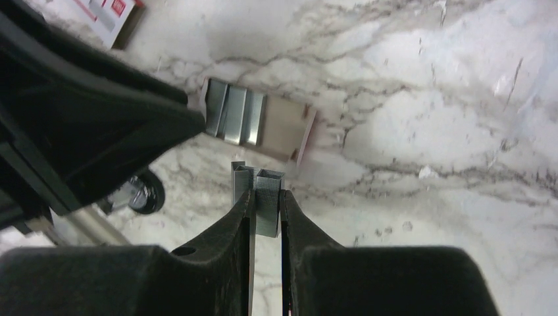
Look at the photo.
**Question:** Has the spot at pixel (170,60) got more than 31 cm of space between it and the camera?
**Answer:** No

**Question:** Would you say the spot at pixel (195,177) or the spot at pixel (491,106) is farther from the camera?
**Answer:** spot at pixel (195,177)

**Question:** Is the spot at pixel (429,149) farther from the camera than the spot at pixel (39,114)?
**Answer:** Yes

